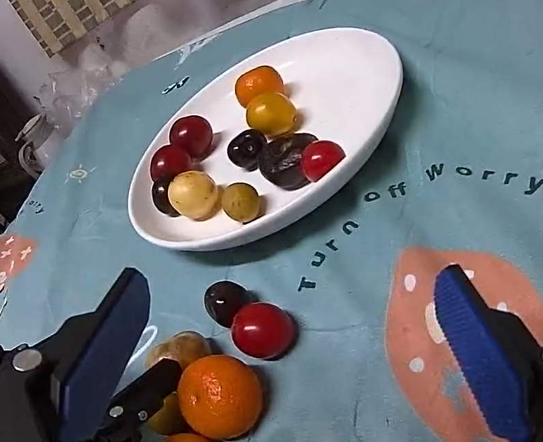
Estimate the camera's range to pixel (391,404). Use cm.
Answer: It's about 17.3 cm away.
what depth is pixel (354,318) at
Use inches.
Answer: Looks like 8.4 in.
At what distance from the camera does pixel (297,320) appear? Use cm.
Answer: Approximately 23.3 cm.
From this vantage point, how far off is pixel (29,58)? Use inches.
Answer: Somewhere near 53.9 in.
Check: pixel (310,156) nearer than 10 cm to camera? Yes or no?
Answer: no
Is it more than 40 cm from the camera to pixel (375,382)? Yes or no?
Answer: no
